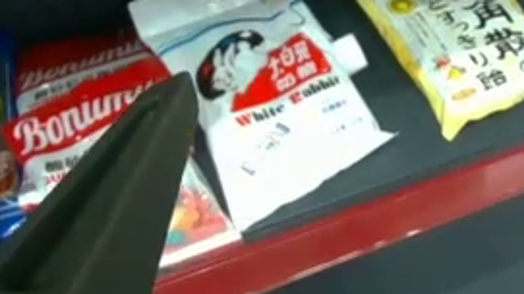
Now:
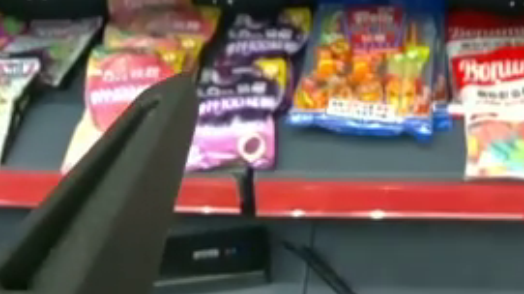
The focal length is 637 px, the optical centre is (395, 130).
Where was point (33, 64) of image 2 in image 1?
out of view
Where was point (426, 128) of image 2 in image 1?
out of view
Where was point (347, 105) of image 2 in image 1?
out of view
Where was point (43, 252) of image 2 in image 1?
on the gripper
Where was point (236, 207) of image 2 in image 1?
out of view
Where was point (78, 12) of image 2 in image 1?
out of view
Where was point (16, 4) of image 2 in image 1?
out of view
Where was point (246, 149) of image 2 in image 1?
out of view
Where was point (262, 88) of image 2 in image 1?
out of view
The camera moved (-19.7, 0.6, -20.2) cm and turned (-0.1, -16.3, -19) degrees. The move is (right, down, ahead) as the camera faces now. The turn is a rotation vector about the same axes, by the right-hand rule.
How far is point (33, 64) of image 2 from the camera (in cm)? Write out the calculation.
In image 1: out of view, so can't triangulate
Depth by eye: about 74.8 cm
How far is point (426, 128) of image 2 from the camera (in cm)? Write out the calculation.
In image 1: out of view, so can't triangulate
Depth by eye: about 68.0 cm
